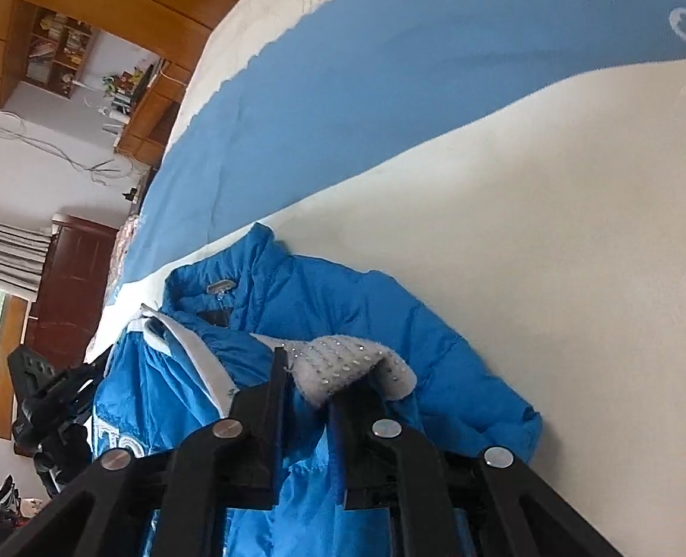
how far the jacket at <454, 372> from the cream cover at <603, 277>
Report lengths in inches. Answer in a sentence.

The straight-line distance between the jacket at <454, 372> and the cream cover at <603, 277> is 2.9 in.

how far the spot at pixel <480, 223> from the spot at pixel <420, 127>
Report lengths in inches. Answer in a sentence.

The straight-line distance between the spot at pixel <480, 223> and the spot at pixel <420, 127> is 3.1 in.

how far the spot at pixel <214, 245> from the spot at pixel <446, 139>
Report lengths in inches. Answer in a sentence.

The straight-line distance between the spot at pixel <214, 245> and the spot at pixel <446, 139> is 10.0 in.

